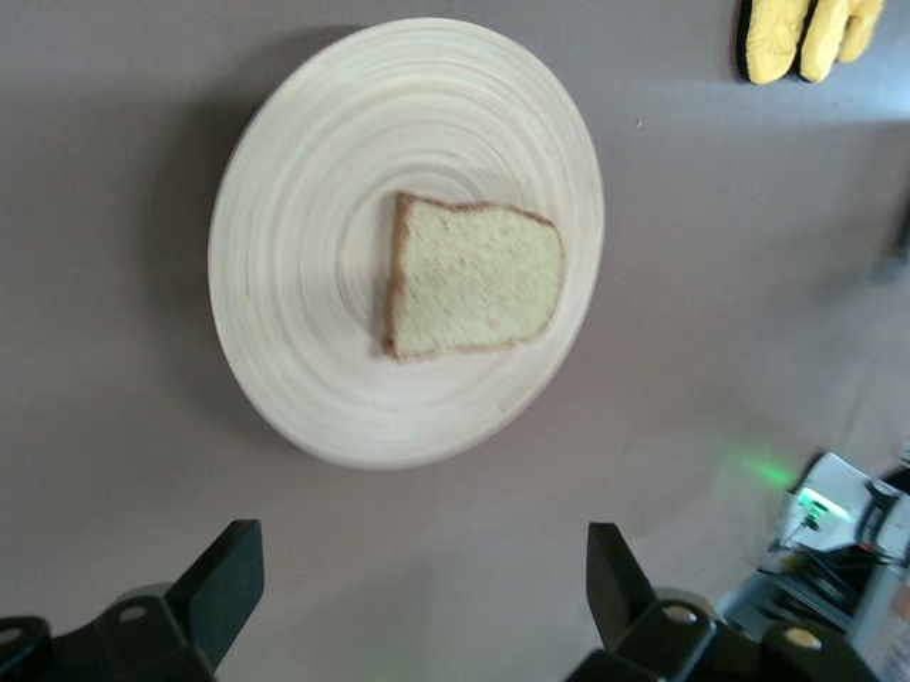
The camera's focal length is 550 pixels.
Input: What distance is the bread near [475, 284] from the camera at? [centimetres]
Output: approx. 41.5 centimeters
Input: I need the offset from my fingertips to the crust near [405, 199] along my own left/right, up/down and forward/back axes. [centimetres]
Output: 2.6 centimeters left, then 14.3 centimeters up, then 22.3 centimeters forward
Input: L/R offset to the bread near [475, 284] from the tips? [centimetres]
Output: 2.2 centimeters right
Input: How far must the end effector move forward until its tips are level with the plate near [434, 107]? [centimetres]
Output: approx. 21.5 centimeters
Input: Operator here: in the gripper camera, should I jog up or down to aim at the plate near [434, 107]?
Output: up
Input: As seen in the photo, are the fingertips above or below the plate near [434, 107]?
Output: below
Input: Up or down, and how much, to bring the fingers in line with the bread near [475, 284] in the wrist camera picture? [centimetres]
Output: 8.7 centimeters up
